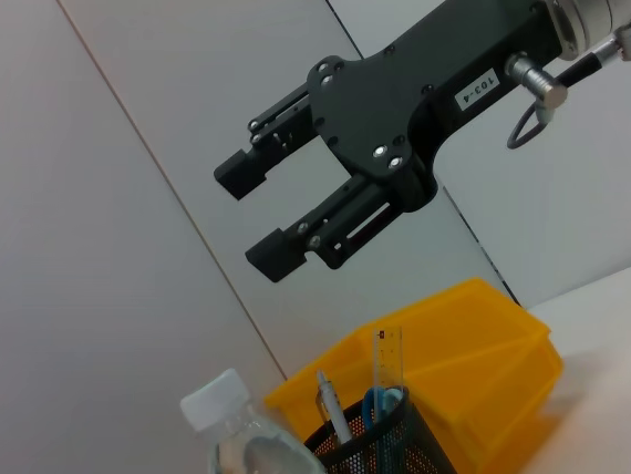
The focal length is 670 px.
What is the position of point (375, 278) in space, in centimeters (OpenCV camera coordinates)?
(7.2, 4.9, 80.1)

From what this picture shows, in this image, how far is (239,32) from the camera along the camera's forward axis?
833 millimetres

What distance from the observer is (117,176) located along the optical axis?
64.3 cm

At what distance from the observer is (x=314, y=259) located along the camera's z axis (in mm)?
754

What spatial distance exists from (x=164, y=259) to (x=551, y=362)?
0.35 metres

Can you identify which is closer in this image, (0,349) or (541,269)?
(0,349)

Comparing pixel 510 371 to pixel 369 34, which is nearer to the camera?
pixel 510 371

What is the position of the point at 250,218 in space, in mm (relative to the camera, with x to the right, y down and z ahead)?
(-70, -20, 721)

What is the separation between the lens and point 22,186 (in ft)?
1.91

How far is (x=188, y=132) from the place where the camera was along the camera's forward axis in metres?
0.72

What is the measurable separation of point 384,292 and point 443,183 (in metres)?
0.23

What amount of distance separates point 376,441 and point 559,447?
6.79 inches

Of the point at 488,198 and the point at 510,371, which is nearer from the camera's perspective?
the point at 510,371

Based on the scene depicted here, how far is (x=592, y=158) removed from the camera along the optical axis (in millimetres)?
833

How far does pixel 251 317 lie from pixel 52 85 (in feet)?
0.96

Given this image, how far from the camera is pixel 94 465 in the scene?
1.720 feet

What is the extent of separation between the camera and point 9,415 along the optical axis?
50.1 cm
